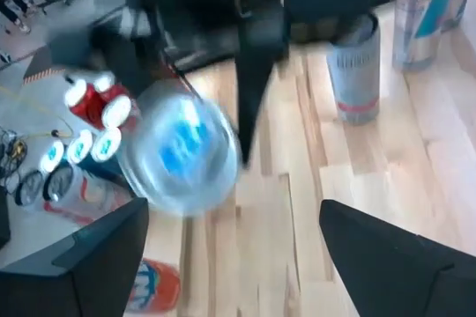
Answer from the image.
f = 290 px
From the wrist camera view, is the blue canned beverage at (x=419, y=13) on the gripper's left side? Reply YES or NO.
NO
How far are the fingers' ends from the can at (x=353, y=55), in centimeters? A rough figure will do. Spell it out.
Twenty-eight centimetres
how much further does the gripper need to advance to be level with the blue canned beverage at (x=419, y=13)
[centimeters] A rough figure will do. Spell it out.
Twenty-eight centimetres
